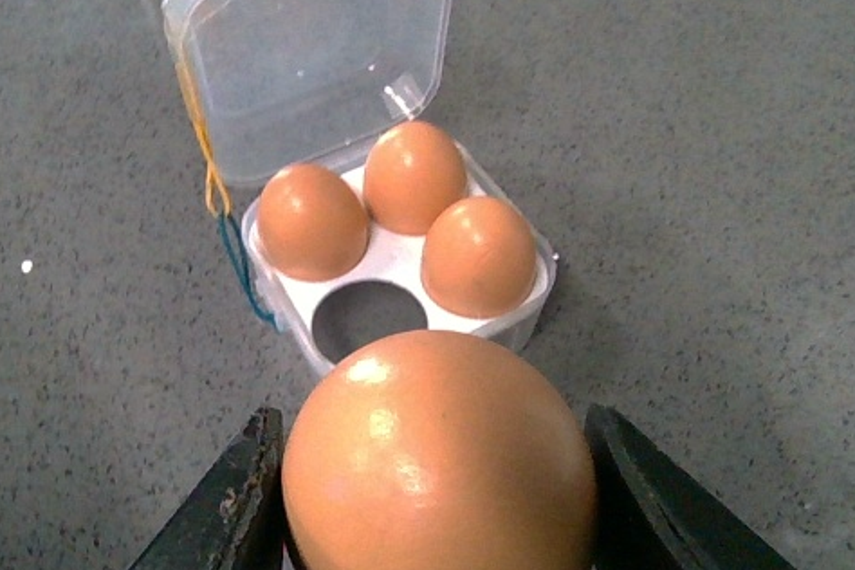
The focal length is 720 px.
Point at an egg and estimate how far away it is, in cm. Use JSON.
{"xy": [439, 487], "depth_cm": 7.7}
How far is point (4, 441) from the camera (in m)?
0.27
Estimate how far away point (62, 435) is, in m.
0.27
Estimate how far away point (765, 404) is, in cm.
26.4
